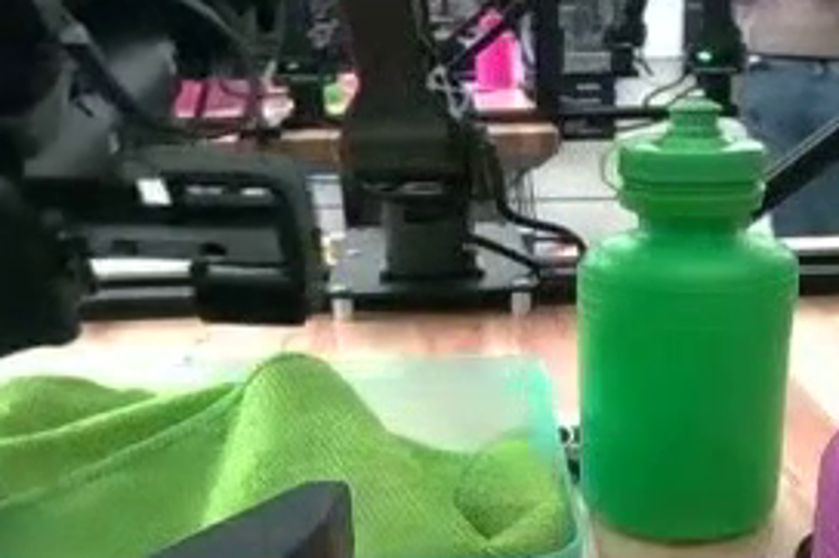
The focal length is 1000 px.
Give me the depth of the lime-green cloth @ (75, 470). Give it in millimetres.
around 383 mm
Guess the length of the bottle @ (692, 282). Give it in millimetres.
around 183 mm
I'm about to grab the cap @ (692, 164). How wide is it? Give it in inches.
around 2.2 in
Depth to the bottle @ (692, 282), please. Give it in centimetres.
around 38.1 cm
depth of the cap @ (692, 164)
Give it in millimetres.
around 384 mm
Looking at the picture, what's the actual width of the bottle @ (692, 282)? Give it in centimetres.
around 8.4 cm
